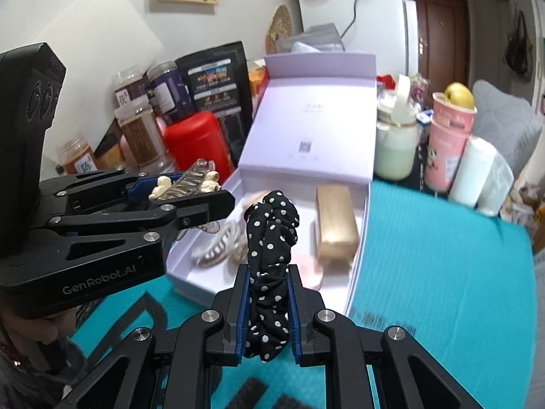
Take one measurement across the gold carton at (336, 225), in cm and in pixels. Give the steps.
Real size ≈ 4.8 cm
Edge pixels: (316, 226), (357, 225)
Apparent size = √((357 - 316)² + (226 - 225)²) = 41 px
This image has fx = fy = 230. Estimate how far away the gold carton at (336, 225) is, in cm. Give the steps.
Depth = focal length × real size / apparent size = 230 × 4.8 / 41 = 26.9 cm
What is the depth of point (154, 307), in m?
0.276
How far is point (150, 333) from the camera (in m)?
0.063
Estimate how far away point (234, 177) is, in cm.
38.6
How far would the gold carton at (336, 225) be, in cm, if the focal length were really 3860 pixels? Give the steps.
Depth = focal length × real size / apparent size = 3860 × 4.8 / 41 = 451.9 cm
